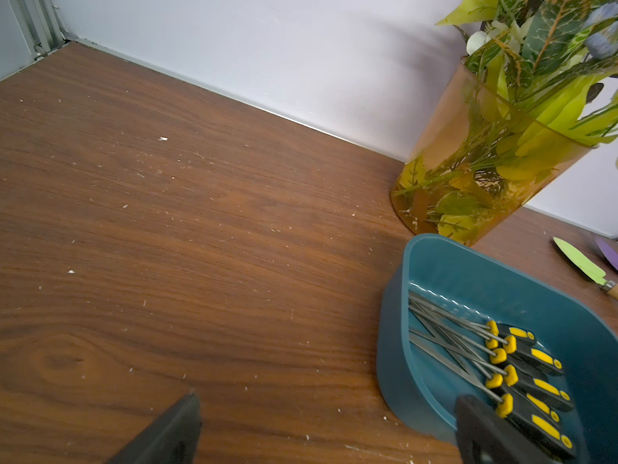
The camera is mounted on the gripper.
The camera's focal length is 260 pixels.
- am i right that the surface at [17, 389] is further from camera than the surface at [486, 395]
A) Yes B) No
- B) No
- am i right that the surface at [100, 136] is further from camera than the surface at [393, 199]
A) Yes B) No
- B) No
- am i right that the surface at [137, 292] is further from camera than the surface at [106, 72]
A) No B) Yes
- A) No
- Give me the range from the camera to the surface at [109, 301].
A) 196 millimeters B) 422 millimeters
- A) 196 millimeters
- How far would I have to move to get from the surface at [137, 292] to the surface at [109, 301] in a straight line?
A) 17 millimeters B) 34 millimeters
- A) 17 millimeters
